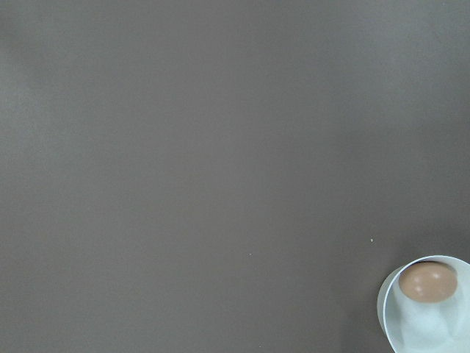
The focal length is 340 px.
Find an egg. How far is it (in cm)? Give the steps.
Location: (427, 282)
Edges: (399, 282), (457, 282)
Size in pixels = 457 - 399 = 58 px
Physical size: about 5.8 cm
Distance = focal length * physical size / size in pixels = 340 * 5.8 / 58 = 34.0 cm
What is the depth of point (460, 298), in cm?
37.3
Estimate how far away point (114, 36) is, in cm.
43.3
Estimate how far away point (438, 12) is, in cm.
44.5
